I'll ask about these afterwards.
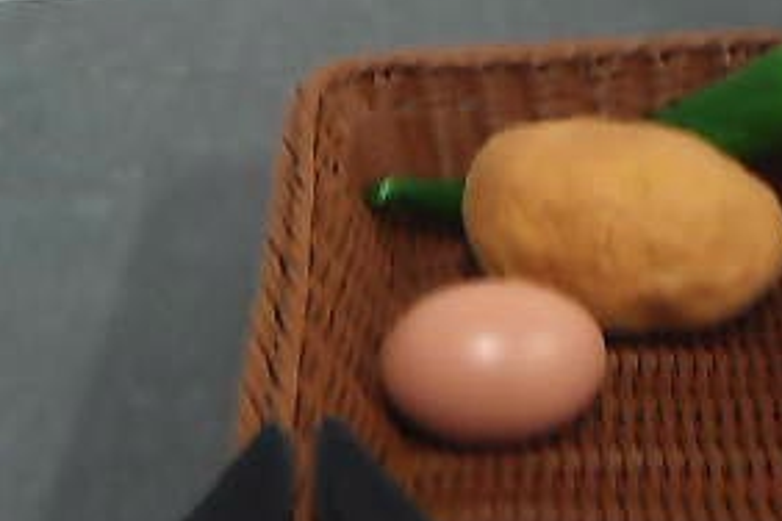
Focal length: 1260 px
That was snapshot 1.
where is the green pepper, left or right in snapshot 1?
right

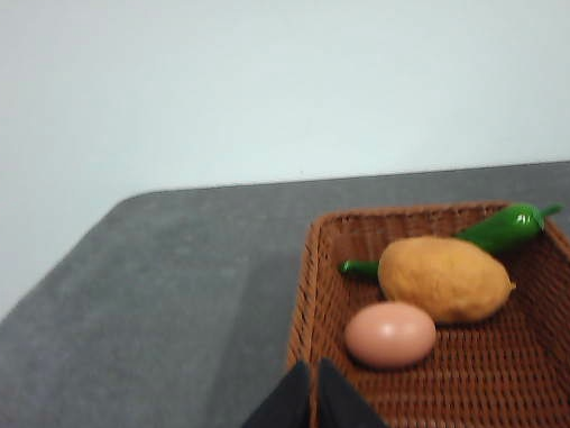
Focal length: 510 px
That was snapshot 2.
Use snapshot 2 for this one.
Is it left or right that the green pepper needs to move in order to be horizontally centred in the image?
left

